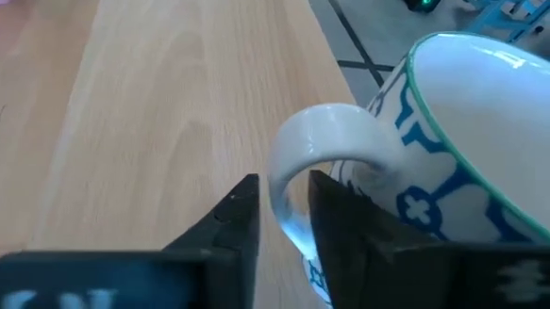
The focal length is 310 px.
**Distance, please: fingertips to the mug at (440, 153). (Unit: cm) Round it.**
around 6 cm

